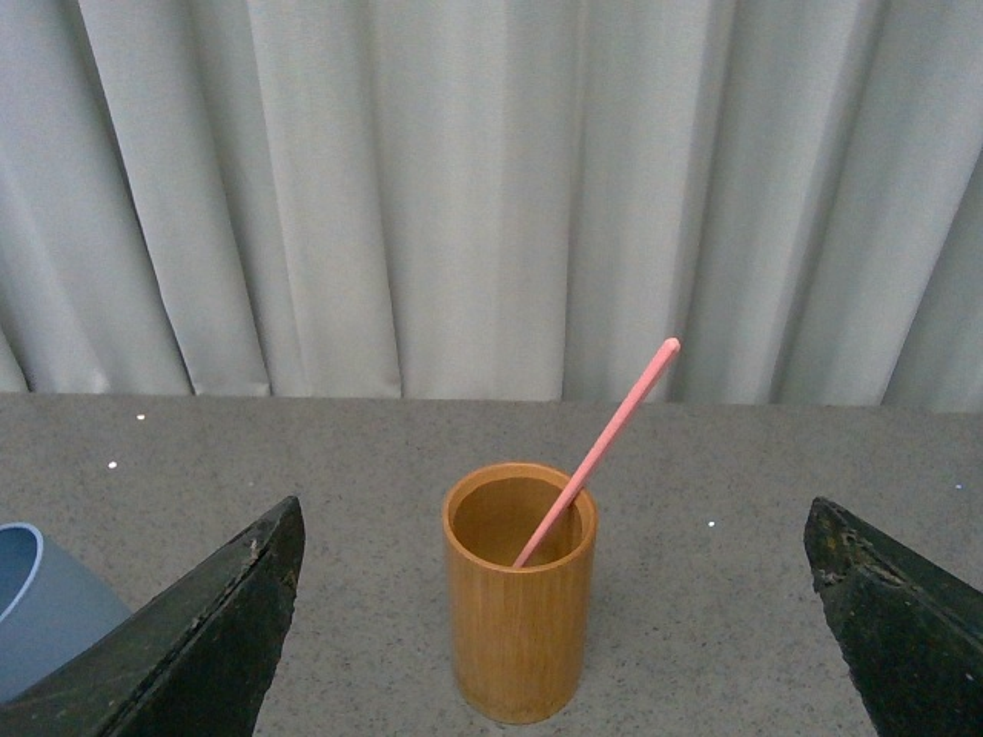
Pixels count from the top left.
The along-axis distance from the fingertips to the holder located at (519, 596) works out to 12.7 cm.
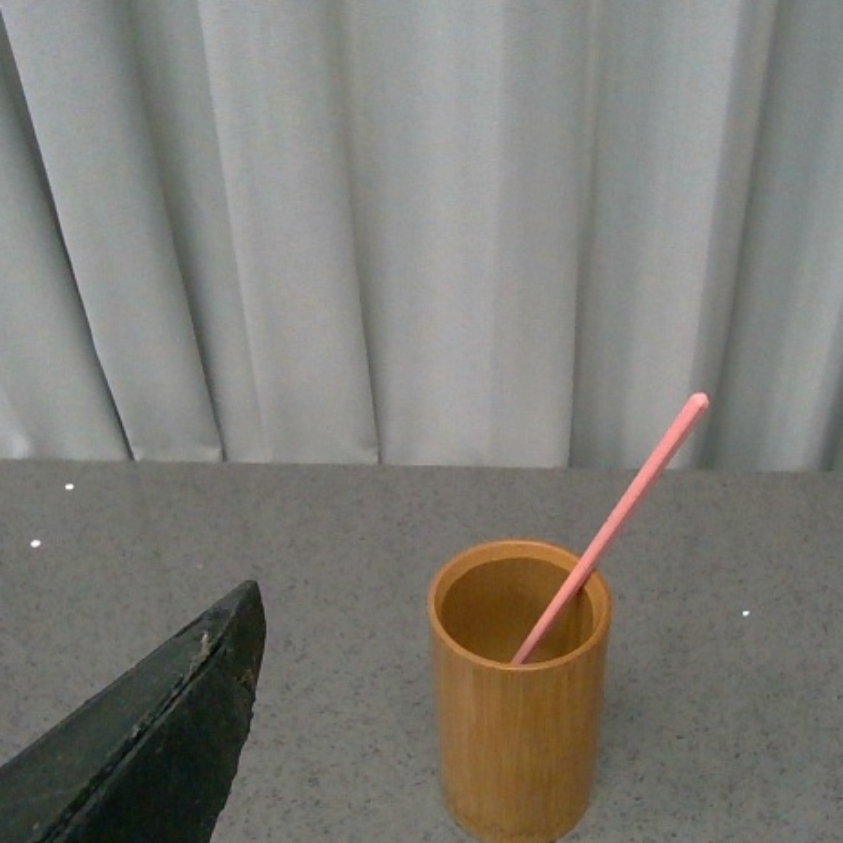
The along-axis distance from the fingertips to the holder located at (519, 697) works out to 12.8 cm.
